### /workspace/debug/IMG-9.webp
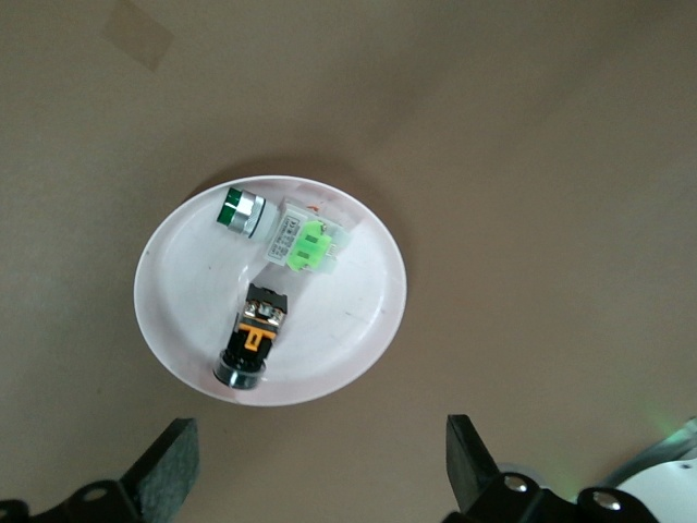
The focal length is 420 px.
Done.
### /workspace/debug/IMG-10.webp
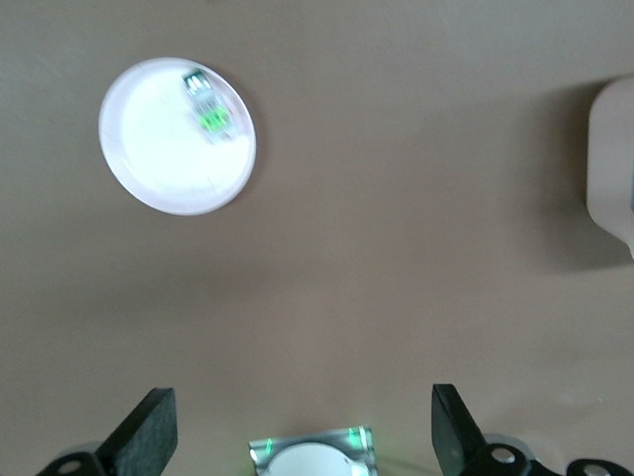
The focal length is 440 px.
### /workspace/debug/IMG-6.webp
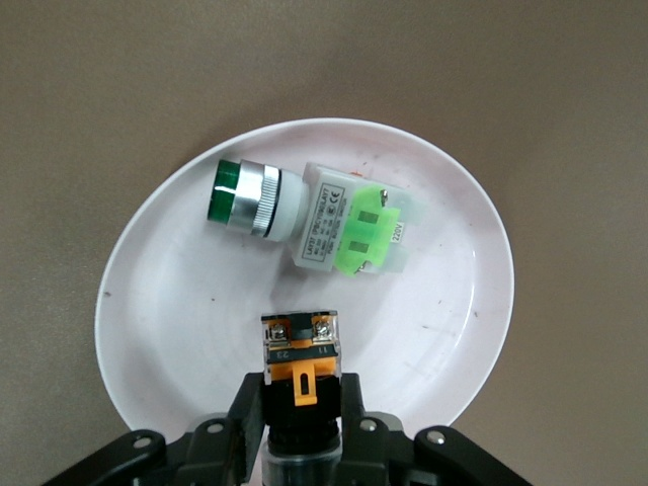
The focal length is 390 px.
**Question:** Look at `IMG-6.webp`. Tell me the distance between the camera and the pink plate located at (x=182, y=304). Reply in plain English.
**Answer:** 169 millimeters.

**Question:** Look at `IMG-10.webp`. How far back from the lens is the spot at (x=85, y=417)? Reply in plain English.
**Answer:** Somewhere near 681 millimeters.

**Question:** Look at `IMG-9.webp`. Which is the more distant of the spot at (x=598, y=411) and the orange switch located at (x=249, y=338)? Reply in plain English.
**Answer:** It would be the spot at (x=598, y=411).

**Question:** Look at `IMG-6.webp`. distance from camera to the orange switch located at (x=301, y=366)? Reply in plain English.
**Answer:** Close to 152 millimeters.

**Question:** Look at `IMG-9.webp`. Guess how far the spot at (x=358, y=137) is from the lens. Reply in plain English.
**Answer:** Approximately 272 millimeters.

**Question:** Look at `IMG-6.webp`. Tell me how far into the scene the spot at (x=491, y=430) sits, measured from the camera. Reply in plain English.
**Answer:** I'd estimate 245 millimeters.

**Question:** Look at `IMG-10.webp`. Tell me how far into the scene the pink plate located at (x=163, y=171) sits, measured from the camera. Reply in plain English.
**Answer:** The pink plate located at (x=163, y=171) sits about 557 millimeters away.

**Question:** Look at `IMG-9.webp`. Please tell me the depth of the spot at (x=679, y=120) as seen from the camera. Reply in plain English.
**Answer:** 309 millimeters.

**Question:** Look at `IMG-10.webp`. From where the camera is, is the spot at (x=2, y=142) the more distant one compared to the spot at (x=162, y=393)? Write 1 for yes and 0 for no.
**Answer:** 1

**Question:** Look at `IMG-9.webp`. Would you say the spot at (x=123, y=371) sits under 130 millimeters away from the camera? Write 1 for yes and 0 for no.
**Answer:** 0

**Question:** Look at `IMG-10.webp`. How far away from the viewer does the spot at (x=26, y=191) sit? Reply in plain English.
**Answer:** 568 millimeters from the camera.

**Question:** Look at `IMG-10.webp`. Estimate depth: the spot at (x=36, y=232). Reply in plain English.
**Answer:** 586 millimeters.

